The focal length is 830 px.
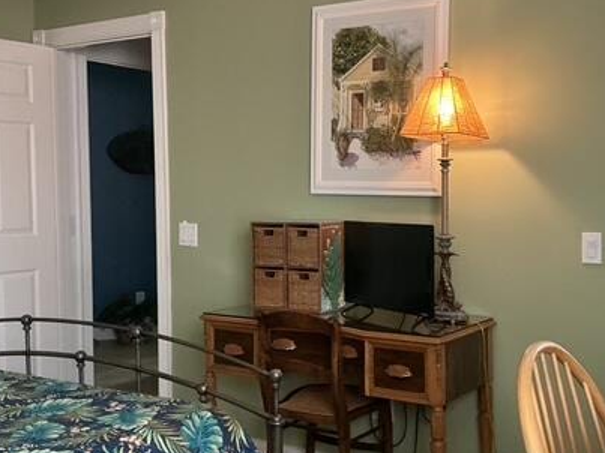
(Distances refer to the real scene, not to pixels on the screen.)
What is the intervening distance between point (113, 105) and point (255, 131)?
3388 mm

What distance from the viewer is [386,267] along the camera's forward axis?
322cm

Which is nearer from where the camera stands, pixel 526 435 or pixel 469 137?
pixel 526 435

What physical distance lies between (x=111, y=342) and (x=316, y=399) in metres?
3.86

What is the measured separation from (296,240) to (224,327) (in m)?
0.49

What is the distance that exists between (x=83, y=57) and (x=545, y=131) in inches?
114

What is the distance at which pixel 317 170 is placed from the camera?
12.0 feet

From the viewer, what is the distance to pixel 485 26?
10.4 ft

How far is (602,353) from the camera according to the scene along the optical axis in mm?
2945

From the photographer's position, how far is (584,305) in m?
2.98

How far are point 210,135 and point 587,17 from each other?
188cm

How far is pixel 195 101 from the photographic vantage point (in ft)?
13.4

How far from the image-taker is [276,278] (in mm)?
3495

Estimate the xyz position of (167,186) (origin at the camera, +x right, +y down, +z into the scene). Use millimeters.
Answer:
(-677, -200, 4230)

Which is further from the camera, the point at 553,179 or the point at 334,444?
the point at 334,444

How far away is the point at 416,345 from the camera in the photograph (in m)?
2.87

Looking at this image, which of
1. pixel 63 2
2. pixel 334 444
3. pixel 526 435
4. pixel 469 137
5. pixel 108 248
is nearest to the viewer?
pixel 526 435

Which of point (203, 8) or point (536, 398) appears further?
point (203, 8)

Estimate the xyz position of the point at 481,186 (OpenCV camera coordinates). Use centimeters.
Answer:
(70, -16, 321)

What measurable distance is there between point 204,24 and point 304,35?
0.61 metres

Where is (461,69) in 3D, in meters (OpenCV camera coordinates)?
(0.63, -0.62, 3.23)

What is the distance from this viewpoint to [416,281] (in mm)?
3103

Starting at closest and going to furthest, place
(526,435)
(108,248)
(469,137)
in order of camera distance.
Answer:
(526,435)
(469,137)
(108,248)
